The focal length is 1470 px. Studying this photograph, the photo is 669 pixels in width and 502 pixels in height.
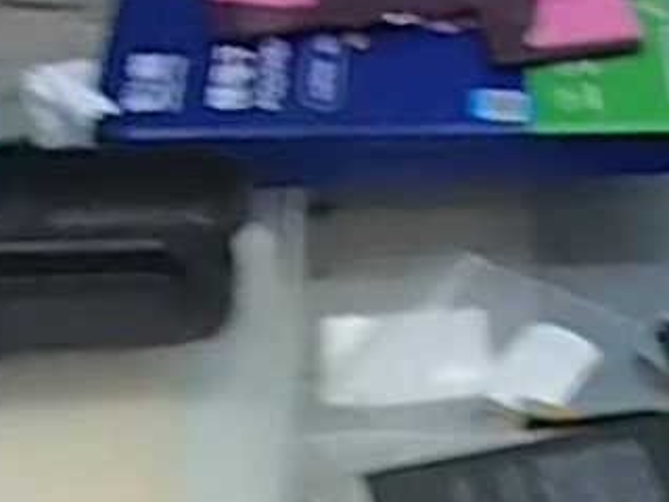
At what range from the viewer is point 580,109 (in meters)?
0.346

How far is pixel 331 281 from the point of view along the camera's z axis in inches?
14.73

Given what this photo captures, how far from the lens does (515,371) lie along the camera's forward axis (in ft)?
1.119

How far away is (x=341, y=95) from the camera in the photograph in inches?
14.03

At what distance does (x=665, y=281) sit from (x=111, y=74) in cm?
14.6

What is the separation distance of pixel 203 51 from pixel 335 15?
1.36 inches

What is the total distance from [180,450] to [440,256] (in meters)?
0.098

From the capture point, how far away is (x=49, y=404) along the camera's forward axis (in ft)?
1.055

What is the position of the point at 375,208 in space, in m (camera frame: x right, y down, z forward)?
(0.011, -0.011, 0.396)

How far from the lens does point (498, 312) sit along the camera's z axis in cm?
35.7

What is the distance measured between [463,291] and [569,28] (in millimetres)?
70

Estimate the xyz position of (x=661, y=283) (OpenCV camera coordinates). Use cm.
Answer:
(8.1, 0.8, 36.0)

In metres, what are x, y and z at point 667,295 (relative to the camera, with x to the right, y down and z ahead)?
(0.082, 0.011, 0.357)

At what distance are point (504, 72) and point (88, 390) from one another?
12.4 centimetres

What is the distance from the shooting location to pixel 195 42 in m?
0.371

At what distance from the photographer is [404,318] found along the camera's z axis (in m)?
0.357

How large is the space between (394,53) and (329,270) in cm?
5.8

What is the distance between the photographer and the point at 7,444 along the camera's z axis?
0.313 m

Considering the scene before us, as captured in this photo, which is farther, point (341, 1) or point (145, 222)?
point (341, 1)
